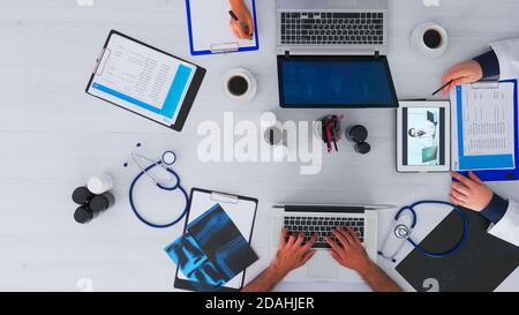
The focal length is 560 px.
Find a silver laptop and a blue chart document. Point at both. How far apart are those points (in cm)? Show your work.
Silver laptop: pixel (323, 230), depth ≈ 173.4 cm
Blue chart document: pixel (145, 80), depth ≈ 172.6 cm
Offset in the image plane ≈ 71.5 cm
Depth offset = 173.4 - 172.6 = 0.8 cm
Straight-line distance = sqrt(offset in the image plane^2 + depth offset^2) = sqrt(71.5^2 + 0.8^2) = 71.5 cm
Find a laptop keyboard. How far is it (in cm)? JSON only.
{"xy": [332, 28], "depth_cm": 167.7}
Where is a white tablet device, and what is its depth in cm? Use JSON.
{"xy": [423, 136], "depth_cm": 172.0}
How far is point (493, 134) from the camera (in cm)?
173.6
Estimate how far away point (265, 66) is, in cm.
172.6
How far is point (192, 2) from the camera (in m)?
1.72
